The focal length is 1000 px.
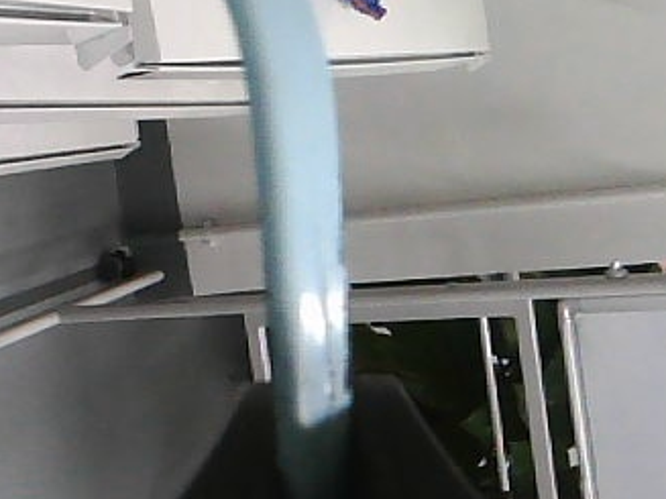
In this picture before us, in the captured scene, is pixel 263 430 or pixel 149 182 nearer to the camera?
pixel 263 430

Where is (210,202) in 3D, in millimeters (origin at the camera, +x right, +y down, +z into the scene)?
(-208, -80, 1696)

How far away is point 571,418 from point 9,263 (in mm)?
819

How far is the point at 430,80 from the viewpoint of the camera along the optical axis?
148.0 cm

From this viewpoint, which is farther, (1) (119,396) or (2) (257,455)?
(1) (119,396)

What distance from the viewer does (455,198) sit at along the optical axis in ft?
4.94

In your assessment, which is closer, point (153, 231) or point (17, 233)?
point (17, 233)

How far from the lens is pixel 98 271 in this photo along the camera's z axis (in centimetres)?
166.2

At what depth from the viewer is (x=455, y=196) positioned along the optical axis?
1.50 metres

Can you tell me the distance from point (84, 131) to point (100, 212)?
0.28 metres

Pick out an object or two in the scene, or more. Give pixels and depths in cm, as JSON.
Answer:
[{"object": "handle", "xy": [280, 56], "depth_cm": 8.3}]

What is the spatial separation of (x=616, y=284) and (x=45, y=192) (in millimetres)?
870

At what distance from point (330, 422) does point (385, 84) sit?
56.51 inches

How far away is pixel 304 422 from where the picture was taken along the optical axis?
0.09 m

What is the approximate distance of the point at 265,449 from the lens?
0.316 ft

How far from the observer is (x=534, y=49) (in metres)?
1.42

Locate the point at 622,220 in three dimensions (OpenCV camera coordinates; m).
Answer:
(0.409, -0.041, 1.426)

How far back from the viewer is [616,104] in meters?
1.40
